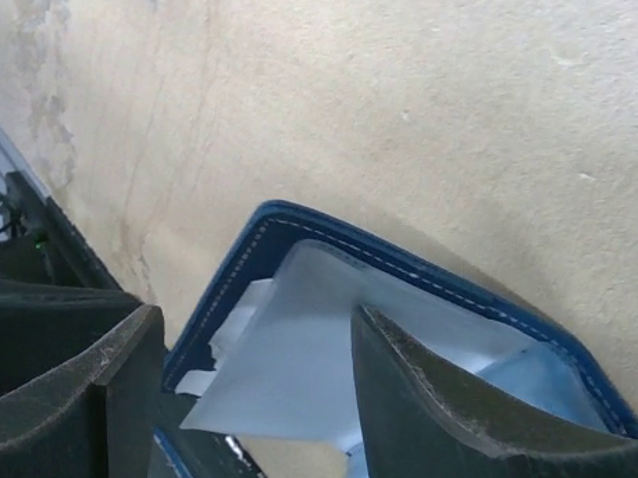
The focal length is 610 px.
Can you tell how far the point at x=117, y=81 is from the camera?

Looking through the camera, the point at x=117, y=81 is about 30.1 cm away.

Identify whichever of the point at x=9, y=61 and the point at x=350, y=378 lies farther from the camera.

Measured from the camera, the farther of the point at x=9, y=61 and the point at x=350, y=378 is the point at x=9, y=61.

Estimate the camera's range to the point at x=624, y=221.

The point at x=624, y=221 is at a depth of 13.3 cm.

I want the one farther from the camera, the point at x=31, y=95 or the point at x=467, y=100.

Of the pair the point at x=31, y=95 and the point at x=467, y=100, the one farther out is the point at x=31, y=95.

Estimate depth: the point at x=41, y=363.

In this image, the depth of the point at x=41, y=363 is roughly 20.0 cm.

